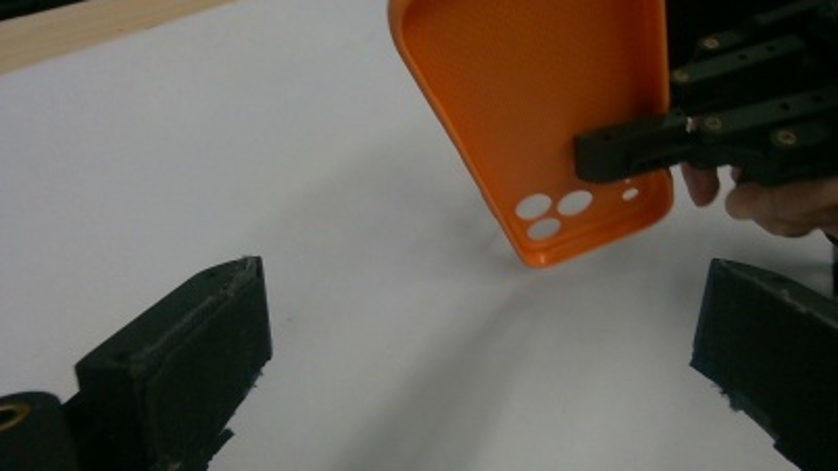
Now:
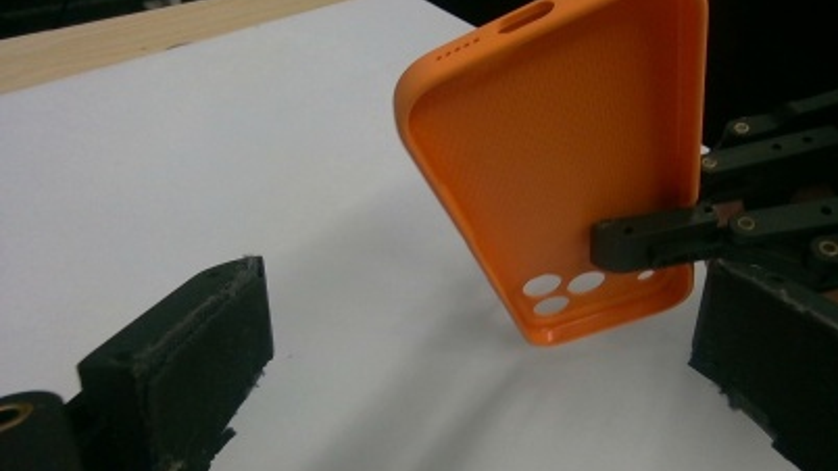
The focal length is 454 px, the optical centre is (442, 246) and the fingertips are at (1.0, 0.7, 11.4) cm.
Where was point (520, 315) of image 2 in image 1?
[516, 239]
